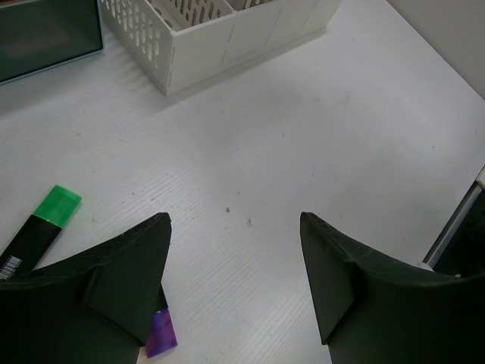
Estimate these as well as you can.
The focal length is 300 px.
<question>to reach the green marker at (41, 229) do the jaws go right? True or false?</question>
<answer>false</answer>
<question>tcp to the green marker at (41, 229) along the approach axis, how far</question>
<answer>0.047 meters</answer>
